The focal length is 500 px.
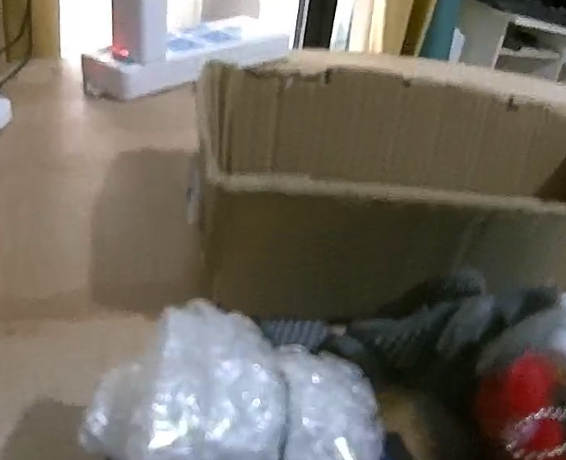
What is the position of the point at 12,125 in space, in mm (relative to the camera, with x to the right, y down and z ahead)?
(-192, -84, 315)

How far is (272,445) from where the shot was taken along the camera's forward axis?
0.09 m

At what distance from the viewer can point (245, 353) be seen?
0.330 ft

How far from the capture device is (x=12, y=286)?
198 millimetres

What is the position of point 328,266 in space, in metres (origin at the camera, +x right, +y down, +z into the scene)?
(0.016, 0.013, 0.174)

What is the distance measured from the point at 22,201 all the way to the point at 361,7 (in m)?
1.01

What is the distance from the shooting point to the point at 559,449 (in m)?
0.11

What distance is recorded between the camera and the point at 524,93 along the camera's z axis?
0.51 meters

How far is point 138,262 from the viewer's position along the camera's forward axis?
0.722 feet

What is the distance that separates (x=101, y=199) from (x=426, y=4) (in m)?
0.98

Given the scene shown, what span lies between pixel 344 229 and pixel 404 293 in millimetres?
46

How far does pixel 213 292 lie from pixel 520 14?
51.65 inches

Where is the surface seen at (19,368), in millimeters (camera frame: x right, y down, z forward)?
(-101, 50, 165)

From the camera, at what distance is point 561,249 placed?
179 millimetres

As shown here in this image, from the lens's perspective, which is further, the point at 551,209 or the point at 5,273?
the point at 5,273

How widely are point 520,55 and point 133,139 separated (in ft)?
4.42

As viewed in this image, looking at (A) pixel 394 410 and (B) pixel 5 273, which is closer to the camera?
(A) pixel 394 410

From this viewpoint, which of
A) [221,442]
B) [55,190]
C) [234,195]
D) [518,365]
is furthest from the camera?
[55,190]

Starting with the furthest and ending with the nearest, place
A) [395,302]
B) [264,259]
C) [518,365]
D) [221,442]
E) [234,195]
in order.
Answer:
[395,302]
[264,259]
[234,195]
[518,365]
[221,442]

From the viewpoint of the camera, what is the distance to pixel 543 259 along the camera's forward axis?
0.598 ft

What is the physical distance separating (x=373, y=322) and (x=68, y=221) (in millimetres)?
160

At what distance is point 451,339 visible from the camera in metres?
0.15

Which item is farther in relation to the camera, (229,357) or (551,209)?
(551,209)
